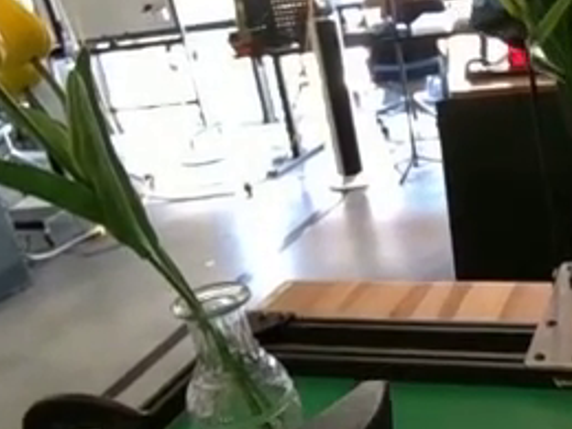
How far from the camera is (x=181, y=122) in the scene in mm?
5370

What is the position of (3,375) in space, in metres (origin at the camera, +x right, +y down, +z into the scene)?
(-0.990, 0.585, 2.783)

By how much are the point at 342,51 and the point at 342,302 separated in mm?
3595

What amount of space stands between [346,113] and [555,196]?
265.5 cm

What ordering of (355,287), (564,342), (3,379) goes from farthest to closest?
(3,379) > (355,287) > (564,342)

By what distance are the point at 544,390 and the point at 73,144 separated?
0.35 meters

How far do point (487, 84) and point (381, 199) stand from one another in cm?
212.5

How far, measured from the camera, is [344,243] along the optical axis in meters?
3.31

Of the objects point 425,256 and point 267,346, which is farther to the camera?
point 425,256

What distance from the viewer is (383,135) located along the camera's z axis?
174.46 inches

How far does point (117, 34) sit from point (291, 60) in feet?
4.00

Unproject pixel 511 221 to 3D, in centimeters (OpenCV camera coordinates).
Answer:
(54.6, 1.2, 168.0)

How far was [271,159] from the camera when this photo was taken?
15.887ft

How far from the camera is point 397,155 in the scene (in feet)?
14.29

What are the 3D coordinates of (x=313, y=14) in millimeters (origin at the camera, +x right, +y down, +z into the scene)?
(173, -1097, 4129)

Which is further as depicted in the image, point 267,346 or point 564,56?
point 267,346

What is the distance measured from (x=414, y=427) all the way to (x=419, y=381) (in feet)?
0.20

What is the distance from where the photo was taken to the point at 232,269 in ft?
10.88

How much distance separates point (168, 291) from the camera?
3.24 meters

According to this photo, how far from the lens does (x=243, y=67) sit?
5115 mm

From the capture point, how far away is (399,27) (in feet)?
13.30

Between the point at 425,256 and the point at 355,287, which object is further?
the point at 425,256

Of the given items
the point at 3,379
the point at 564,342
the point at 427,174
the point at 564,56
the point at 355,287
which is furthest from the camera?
the point at 427,174
